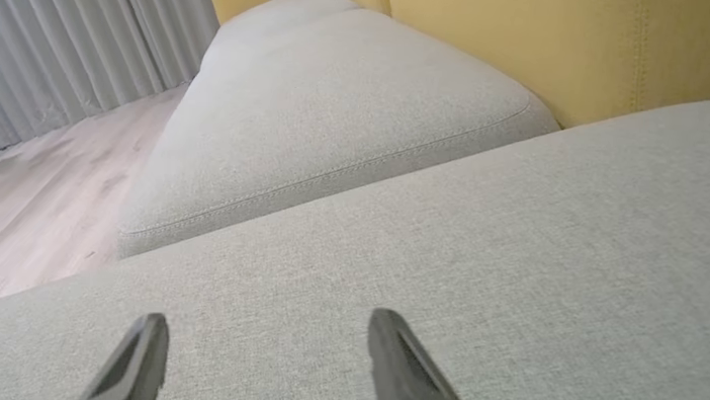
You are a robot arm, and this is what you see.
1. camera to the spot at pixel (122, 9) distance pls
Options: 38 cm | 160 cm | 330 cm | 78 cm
330 cm
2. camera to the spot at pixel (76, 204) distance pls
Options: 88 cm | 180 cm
180 cm
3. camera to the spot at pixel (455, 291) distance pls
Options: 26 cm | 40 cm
26 cm
